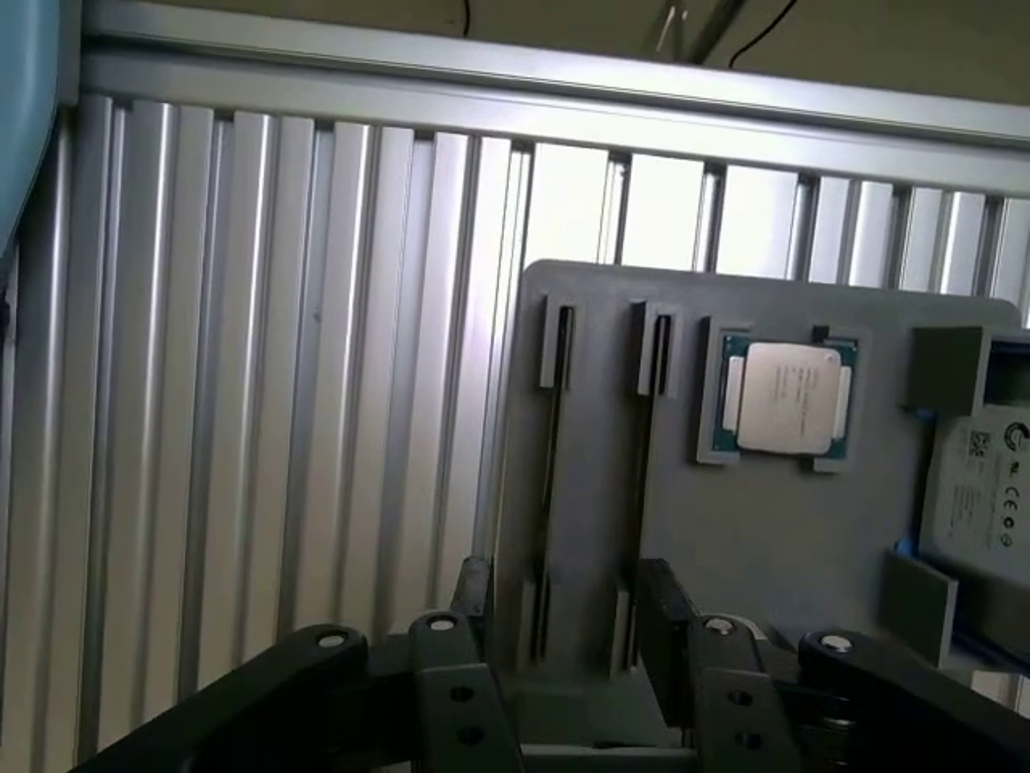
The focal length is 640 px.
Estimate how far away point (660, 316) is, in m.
0.23
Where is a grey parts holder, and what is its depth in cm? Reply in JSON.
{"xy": [774, 543], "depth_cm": 26.2}
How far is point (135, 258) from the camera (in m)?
0.25
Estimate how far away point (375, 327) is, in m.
0.26
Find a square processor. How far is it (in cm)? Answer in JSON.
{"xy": [784, 393], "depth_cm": 24.4}
